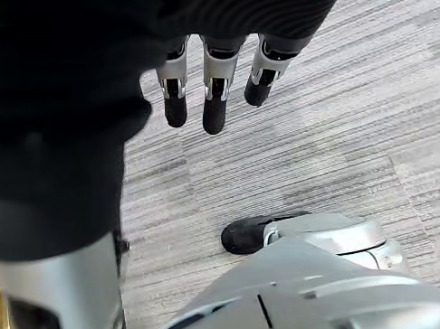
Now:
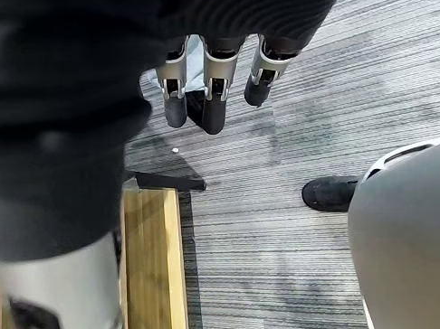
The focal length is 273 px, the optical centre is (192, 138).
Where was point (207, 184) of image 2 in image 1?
[131, 243]
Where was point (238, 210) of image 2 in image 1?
[165, 266]
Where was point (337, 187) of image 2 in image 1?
[250, 229]
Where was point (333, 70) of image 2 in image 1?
[234, 117]
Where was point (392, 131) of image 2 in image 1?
[288, 169]
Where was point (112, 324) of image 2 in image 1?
on the gripper
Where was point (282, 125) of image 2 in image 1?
[197, 172]
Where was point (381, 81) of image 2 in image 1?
[274, 125]
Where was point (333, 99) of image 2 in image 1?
[237, 144]
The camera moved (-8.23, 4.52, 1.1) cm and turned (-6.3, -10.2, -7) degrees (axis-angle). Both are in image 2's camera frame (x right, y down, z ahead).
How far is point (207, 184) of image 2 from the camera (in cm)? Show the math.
Same point in image 1: (131, 243)
Lens distortion: small
Corrected for the turn = (131, 243) rotated by (6.3, 10.2, 7) degrees = (172, 203)
Parallax in x = 172 - 207 = -35 px
Pixels from centre = 172 - 192 = -20 px
Depth = (focal length * move right - pixels from centre * move ahead) / parallax = (273 * (-8.23) - (-20) * 1.1) / (-35) = (-2246.79 - (-22)) / (-35) = -2224.79 / (-35) = 63.6 cm
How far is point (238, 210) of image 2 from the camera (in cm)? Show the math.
Same point in image 1: (165, 266)
Lens distortion: small
Corrected for the turn = (165, 266) rotated by (6.3, 10.2, 7) degrees = (201, 229)
Parallax in x = 201 - 238 = -37 px
Pixels from centre = 201 - 192 = 9 px
Depth = (focal length * move right - pixels from centre * move ahead) / parallax = (273 * (-8.23) - 9 * 1.1) / (-37) = (-2246.79 - 9.9) / (-37) = -2256.69 / (-37) = 61.0 cm
